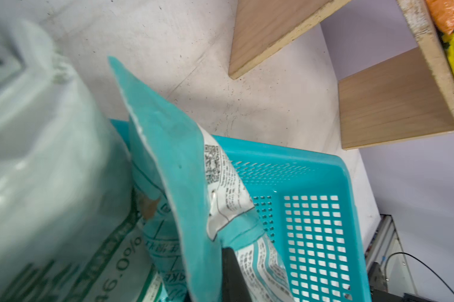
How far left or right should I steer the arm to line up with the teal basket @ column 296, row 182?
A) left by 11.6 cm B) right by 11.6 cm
B
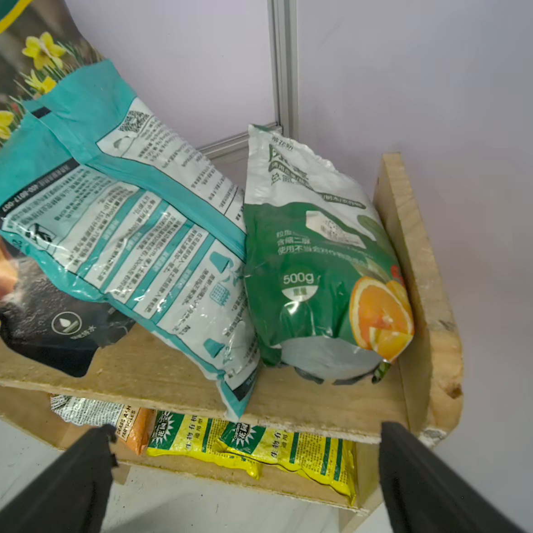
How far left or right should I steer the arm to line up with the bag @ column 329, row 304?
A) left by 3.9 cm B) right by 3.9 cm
B
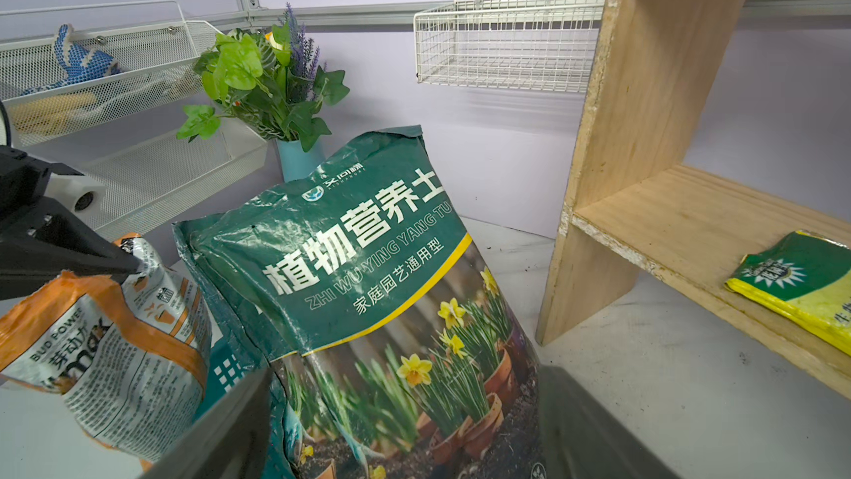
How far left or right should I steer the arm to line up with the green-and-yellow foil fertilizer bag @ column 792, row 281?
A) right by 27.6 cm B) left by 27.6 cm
A
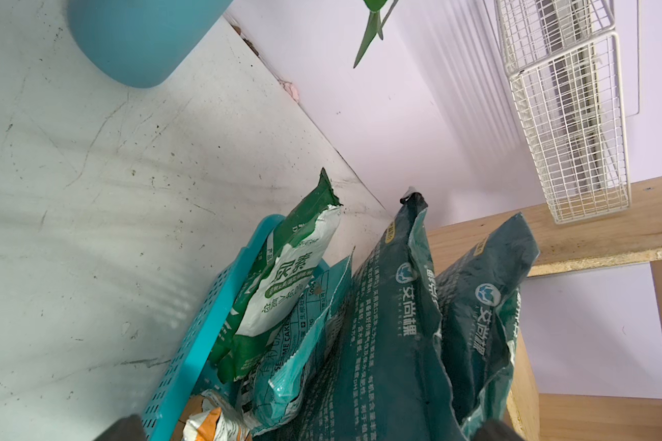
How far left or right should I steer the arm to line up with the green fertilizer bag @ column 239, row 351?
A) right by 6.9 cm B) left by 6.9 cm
B
